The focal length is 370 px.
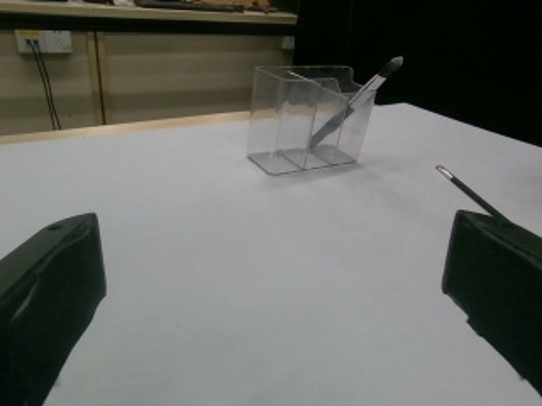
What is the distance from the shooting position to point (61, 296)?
0.070 m

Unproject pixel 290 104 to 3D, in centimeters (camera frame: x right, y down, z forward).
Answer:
(1.8, -9.5, 35.7)

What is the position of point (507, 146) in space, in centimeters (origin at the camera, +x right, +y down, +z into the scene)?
(34.3, -8.3, 56.7)

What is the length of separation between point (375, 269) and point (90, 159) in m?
0.299

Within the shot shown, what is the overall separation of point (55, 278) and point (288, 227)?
0.819ft

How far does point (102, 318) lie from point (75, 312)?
5.69 inches

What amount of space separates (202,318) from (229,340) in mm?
22

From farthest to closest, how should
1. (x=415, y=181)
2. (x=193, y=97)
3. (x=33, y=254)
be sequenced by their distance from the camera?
(x=193, y=97) → (x=415, y=181) → (x=33, y=254)

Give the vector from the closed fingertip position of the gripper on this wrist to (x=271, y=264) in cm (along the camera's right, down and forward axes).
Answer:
(0.1, 3.7, 15.2)

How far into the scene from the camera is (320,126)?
0.390m

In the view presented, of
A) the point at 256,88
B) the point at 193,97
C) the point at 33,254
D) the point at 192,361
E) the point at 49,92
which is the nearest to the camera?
the point at 33,254

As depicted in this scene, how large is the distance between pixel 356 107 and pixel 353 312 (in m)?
0.243

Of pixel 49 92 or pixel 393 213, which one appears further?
pixel 49 92

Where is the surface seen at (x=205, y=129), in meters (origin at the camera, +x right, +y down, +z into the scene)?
(-0.088, -0.099, 0.490)

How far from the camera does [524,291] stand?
0.243ft

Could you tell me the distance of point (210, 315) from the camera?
21.8 cm

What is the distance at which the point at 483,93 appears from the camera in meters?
0.989

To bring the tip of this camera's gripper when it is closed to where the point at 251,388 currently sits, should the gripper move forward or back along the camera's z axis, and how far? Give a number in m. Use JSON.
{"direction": "forward", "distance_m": 0.067}

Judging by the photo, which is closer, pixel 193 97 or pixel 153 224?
pixel 153 224

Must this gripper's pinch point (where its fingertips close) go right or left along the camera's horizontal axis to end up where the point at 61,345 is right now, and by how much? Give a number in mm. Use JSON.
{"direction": "left", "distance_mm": 41}

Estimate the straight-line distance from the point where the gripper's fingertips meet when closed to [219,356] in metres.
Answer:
0.113

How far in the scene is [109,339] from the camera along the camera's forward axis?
0.630ft

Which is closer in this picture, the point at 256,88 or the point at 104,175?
the point at 104,175

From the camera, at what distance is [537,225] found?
369 millimetres

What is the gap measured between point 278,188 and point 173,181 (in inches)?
4.09

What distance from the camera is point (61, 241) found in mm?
73

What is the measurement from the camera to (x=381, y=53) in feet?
4.108
